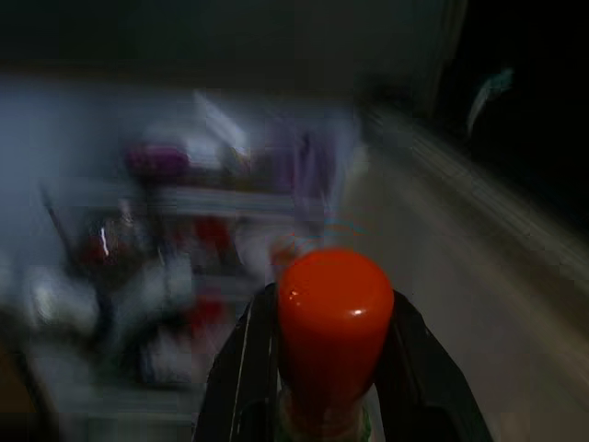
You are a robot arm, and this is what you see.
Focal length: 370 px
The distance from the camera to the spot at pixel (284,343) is 8 centimeters.
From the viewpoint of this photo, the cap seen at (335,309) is 7 centimeters away.
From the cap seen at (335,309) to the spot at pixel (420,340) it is 2 centimeters.
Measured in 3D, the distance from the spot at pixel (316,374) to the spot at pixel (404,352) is 2 centimeters.
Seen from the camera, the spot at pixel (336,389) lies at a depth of 8 centimeters.
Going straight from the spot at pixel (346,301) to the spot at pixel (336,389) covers 2 centimeters.
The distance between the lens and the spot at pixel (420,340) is 8 centimeters.
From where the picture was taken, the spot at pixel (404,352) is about 7 centimeters away.
